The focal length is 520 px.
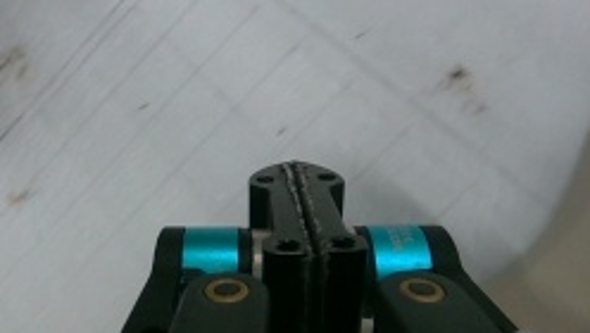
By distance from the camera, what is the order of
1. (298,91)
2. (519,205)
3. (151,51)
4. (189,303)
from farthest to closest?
(151,51)
(298,91)
(519,205)
(189,303)

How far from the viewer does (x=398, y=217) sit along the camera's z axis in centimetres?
11.8

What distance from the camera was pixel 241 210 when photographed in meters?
0.13

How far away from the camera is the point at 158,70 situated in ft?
0.52

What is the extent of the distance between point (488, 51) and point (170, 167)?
8.6 centimetres

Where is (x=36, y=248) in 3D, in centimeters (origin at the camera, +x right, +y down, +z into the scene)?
(-8.1, 2.6, 15.4)

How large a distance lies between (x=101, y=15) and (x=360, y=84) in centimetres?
9.8

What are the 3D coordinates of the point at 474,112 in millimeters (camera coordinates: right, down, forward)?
(39, -12, 120)

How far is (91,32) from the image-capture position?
0.17 meters

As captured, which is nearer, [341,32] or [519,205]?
[519,205]

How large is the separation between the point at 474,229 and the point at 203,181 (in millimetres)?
68

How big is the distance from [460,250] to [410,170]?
0.02 metres

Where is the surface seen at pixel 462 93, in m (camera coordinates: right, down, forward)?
(0.037, -0.016, 0.122)

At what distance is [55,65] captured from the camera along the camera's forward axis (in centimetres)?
17.5

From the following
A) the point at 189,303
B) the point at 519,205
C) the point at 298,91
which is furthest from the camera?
the point at 298,91

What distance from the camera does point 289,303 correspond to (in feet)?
0.24

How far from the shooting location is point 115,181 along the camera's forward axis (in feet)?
0.49

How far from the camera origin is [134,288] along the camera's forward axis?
0.448ft

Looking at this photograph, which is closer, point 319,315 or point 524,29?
point 319,315

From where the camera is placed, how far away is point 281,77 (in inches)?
5.53

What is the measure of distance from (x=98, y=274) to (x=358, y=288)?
0.09 meters

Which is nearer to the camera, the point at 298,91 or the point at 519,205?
the point at 519,205

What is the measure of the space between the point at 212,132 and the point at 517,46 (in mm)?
77
